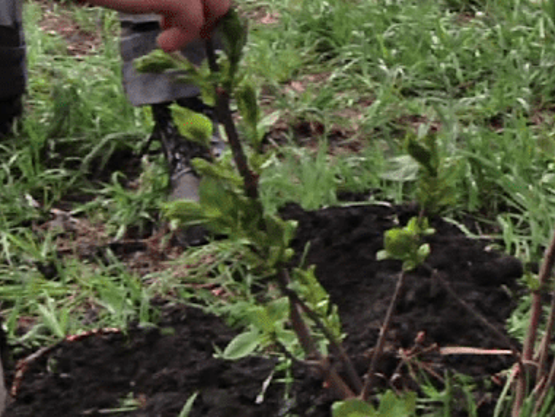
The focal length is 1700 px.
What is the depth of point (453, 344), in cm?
156.2
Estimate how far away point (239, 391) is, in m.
1.492
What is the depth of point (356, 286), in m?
1.700
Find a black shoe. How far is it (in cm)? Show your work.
Position in the image: (181, 164)
Endpoints: (172, 104), (194, 245)
Span in pixels = sqrt((194 - 172)^2 + (245 - 104)^2) = 143 px
True span: about 17.3 cm
Distance from the camera = focal length * true span / span in pixels = 1700 * 17.3 / 143 = 205.7 cm
